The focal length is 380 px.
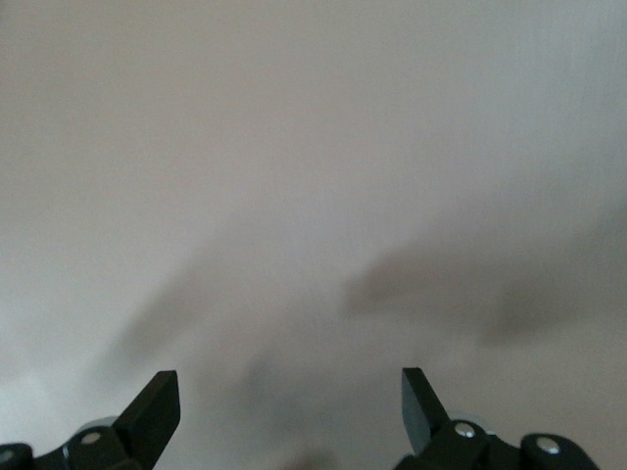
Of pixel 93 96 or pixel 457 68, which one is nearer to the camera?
pixel 457 68

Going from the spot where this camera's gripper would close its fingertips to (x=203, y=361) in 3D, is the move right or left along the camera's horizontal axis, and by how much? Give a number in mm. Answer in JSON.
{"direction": "left", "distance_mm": 69}

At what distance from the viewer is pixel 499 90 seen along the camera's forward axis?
0.171 metres

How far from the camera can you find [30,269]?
1.121ft

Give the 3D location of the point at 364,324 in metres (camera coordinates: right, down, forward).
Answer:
(0.027, 0.049, 0.211)

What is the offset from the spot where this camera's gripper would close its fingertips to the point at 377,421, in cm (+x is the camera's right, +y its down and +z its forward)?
(4.6, 4.5, 5.0)

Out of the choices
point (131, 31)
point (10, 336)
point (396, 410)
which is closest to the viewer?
point (396, 410)

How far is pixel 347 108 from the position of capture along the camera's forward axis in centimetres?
20.3

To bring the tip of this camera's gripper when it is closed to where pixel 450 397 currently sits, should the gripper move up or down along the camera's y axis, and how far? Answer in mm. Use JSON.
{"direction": "down", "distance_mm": 24}

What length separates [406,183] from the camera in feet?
0.635

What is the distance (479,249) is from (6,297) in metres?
0.417

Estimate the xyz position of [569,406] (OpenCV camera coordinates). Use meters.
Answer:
(0.116, 0.078, 0.172)

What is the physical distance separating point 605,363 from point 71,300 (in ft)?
1.214

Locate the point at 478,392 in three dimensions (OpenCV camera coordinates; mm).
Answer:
(82, 78, 189)

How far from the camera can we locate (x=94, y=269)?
0.304m

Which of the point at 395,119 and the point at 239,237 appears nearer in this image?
the point at 395,119

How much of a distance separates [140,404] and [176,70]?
0.211m

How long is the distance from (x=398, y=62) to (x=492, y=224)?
93 millimetres

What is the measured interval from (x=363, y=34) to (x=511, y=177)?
0.103 m

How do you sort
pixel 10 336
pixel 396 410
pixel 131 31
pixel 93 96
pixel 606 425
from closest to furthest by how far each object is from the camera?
pixel 606 425 < pixel 396 410 < pixel 131 31 < pixel 93 96 < pixel 10 336

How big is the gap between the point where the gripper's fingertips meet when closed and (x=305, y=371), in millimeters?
71

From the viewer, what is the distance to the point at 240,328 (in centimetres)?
24.8

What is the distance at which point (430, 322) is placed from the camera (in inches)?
7.70

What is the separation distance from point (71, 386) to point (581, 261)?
401 millimetres

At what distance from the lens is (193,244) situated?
257 millimetres

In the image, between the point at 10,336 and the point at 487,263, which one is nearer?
the point at 487,263

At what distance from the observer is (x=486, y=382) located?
18.7cm
